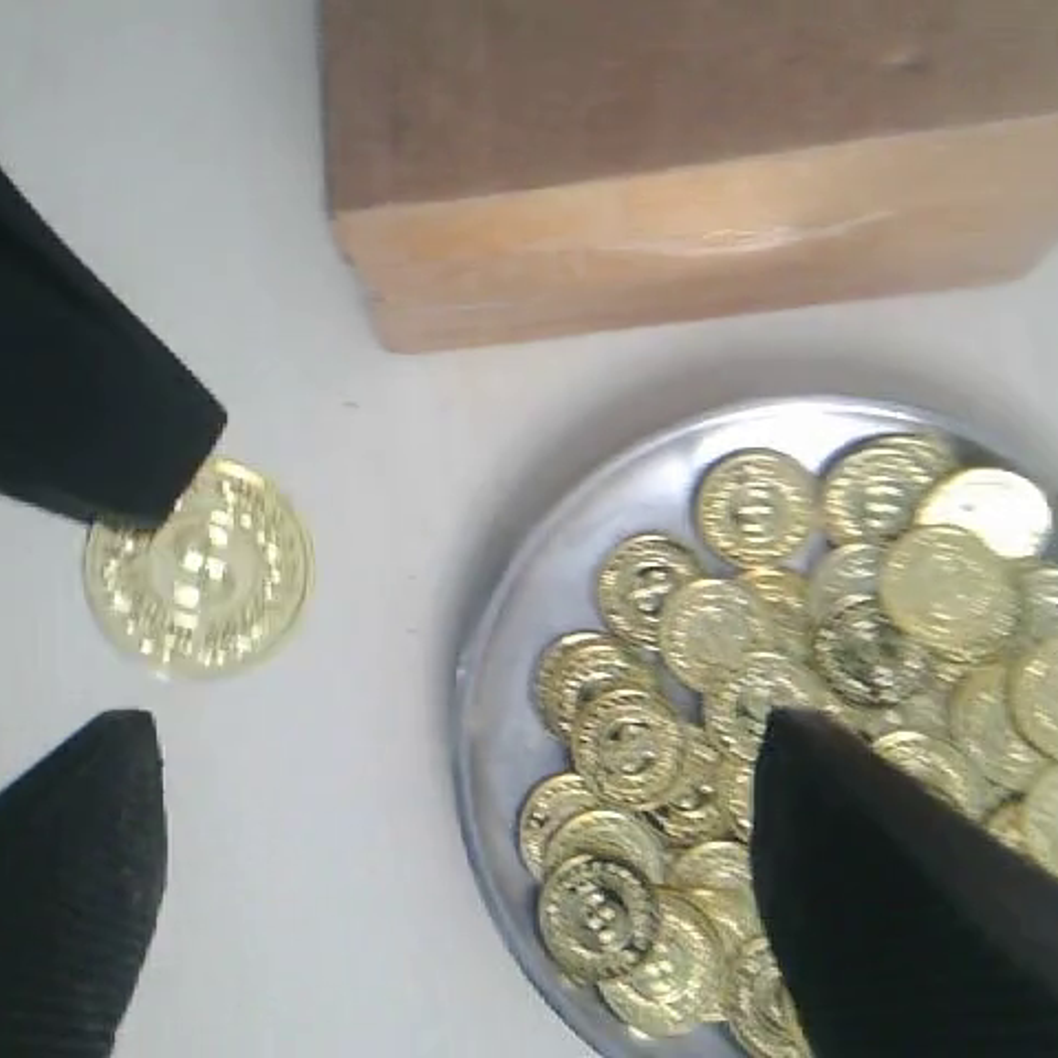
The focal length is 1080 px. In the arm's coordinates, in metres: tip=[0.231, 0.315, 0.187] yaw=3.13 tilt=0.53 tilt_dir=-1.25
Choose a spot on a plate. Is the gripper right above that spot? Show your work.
Plate: at (635, 494)
Spot straight below the gripper: (562, 691)
Gap right in the picture ≈ 0.021 m
Gap up in the picture ≈ 0.058 m
Picture right, in the arm's axes = (cos(yaw), sin(yaw)) = (cos(3.13), sin(3.13)) = (-1.000, 0.012)
Picture up, in the arm's axes = (-sin(yaw), cos(yaw)) = (-0.012, -1.000)
Move = gap right * picture right + gap up * picture up = 0.021 * (-1.000, 0.012) + 0.058 * (-0.012, -1.000) = (-0.022, -0.058) m
Goal = tip + move = (0.231, 0.315) + (-0.022, -0.058) = (0.209, 0.257) m
Distance to move = sqrt((-0.022)^2 + (-0.058)^2) = 0.062 m
Lined up (within 0.02 m)? 0.062 >= 0.02, so no
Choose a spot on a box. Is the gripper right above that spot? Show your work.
Box: at (556, 166)
Spot straight below the gripper: (562, 691)
Gap right in the picture ≈ 0.005 m
Gap up in the picture ≈ 0.119 m
Picture right, in the arm's axes = (cos(yaw), sin(yaw)) = (cos(3.13), sin(3.13)) = (-1.000, 0.012)
Picture up, in the arm's axes = (-sin(yaw), cos(yaw)) = (-0.012, -1.000)
Move = gap right * picture right + gap up * picture up = 0.005 * (-1.000, 0.012) + 0.119 * (-0.012, -1.000) = (-0.006, -0.119) m
Goal = tip + move = (0.231, 0.315) + (-0.006, -0.119) = (0.225, 0.196) m
Distance to move = sqrt((-0.006)^2 + (-0.119)^2) = 0.119 m
Lined up (within 0.02 m)? 0.119 >= 0.02, so no
